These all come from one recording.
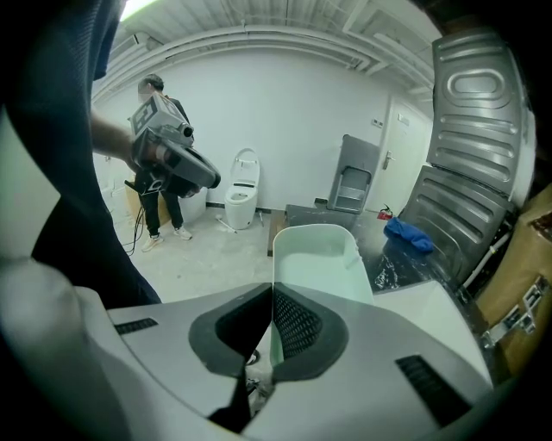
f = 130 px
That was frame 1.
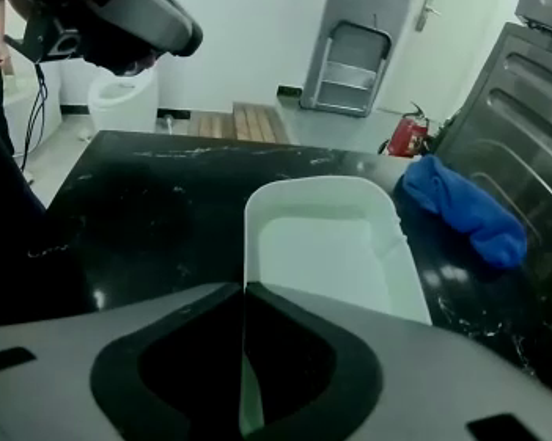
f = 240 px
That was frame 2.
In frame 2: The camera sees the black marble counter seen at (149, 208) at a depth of 0.5 feet.
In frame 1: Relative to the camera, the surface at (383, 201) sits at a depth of 7.0 feet.
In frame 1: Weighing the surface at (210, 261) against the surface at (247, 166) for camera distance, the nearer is the surface at (210, 261).
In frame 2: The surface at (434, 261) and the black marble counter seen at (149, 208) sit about 0.8 feet from each other.
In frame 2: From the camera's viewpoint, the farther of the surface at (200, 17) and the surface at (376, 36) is the surface at (376, 36).
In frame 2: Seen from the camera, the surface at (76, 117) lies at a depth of 4.7 feet.
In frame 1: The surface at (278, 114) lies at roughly 5.1 feet from the camera.
